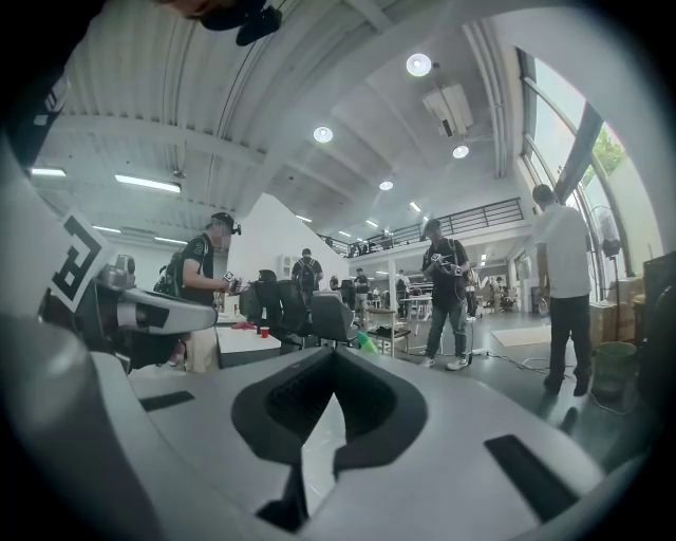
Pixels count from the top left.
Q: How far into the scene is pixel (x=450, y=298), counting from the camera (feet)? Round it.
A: 5
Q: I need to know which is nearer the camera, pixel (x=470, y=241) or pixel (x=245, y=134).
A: pixel (x=245, y=134)
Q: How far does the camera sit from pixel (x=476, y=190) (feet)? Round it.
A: 14
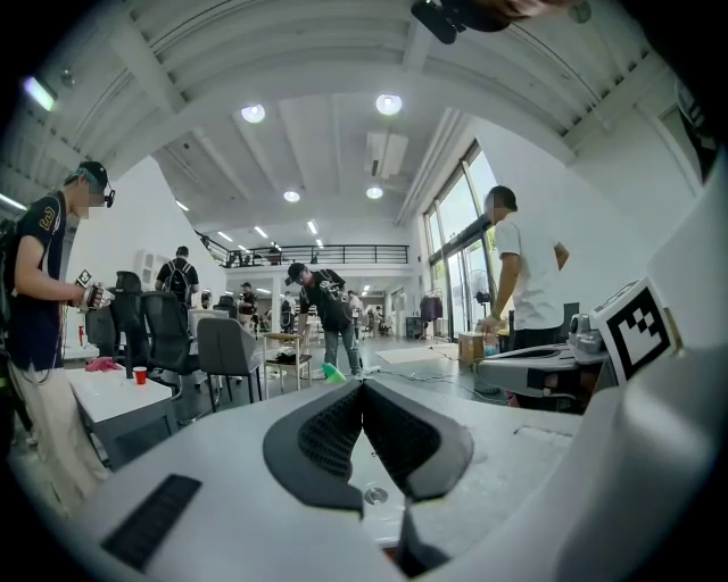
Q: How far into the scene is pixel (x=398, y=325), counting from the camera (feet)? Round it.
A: 20
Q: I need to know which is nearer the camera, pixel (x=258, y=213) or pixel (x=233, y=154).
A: pixel (x=233, y=154)
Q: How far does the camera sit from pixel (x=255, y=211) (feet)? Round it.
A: 19
